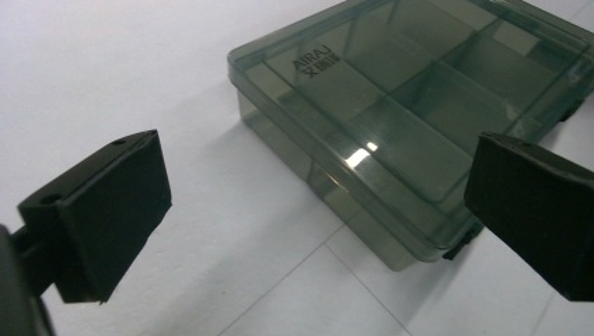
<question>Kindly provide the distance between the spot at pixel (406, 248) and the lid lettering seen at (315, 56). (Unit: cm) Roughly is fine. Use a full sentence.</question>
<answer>The lid lettering seen at (315, 56) lies at a distance from the spot at pixel (406, 248) of about 11 cm.</answer>
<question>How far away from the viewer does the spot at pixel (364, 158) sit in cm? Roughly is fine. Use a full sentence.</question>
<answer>The spot at pixel (364, 158) sits 13 cm from the camera.</answer>
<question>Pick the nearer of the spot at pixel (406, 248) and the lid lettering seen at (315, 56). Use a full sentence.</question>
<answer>Of the spot at pixel (406, 248) and the lid lettering seen at (315, 56), the camera is closer to the spot at pixel (406, 248).</answer>
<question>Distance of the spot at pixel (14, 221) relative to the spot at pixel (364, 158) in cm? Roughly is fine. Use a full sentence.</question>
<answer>Between the spot at pixel (364, 158) and the spot at pixel (14, 221), the distance is 17 cm.</answer>
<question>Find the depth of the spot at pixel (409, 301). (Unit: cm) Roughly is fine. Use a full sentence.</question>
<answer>Measured from the camera, the spot at pixel (409, 301) is 14 cm away.</answer>
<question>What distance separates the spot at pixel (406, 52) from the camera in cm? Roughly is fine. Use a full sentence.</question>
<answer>Along the camera's viewing axis, the spot at pixel (406, 52) is 18 cm out.</answer>
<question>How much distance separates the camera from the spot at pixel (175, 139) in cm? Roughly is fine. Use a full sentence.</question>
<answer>The camera is separated from the spot at pixel (175, 139) by 18 cm.</answer>
